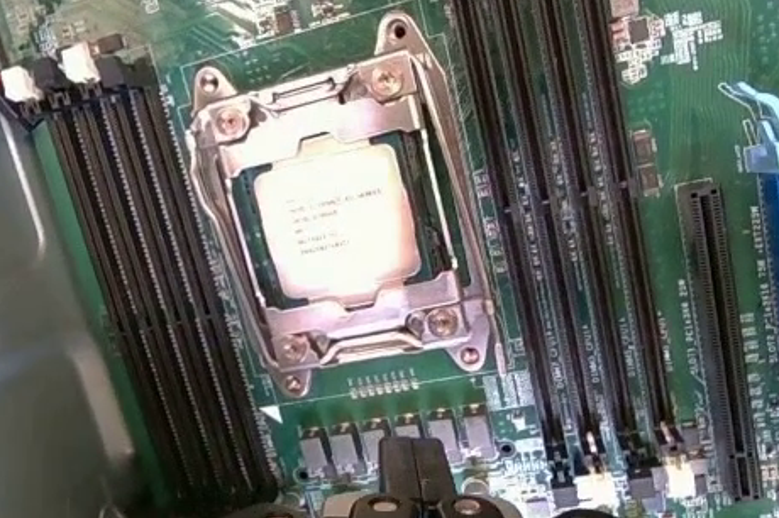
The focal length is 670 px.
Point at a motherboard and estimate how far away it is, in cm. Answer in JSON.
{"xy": [498, 158], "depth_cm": 18.3}
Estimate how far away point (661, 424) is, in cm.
19.1
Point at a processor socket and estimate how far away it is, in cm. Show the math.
Position in the image: (329, 175)
Edge pixels: (219, 244), (468, 183)
Span in pixels = √((468 - 219)² + (244 - 183)²) = 256 px
True span ≈ 7.7 cm
Distance from the camera = focal length · true span / span in pixels = 670 · 7.7 / 256 = 20.2 cm
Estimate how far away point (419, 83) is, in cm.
18.1
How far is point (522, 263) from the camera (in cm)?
18.9
